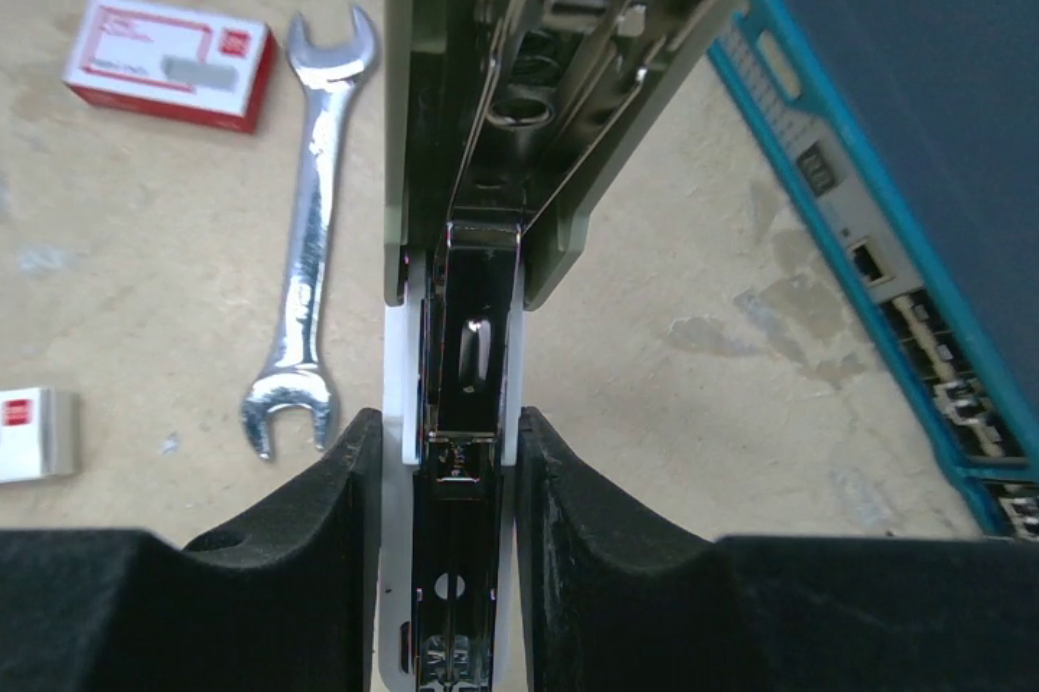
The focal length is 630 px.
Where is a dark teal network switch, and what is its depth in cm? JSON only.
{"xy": [893, 92], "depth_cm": 19.1}
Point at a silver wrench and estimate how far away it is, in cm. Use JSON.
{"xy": [290, 382], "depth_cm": 21.8}
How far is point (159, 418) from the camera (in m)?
0.221
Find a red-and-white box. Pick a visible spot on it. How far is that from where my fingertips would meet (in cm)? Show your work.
Where the fingertips would meet: at (450, 420), depth ≈ 15.0 cm
Red-and-white box: at (168, 61), depth ≈ 22.6 cm
Ahead = object depth − fingertip depth = 22.6 − 15.0 = 7.6 cm
Right of the fingertips ≈ -10.4 cm
Down from the fingertips ≈ -12.3 cm
Distance = √(ahead² + right² + down²) = √(7.6² + (-10.4)² + (-12.3)²) = 17.8 cm
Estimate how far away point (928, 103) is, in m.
0.191
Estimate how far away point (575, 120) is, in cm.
8.6
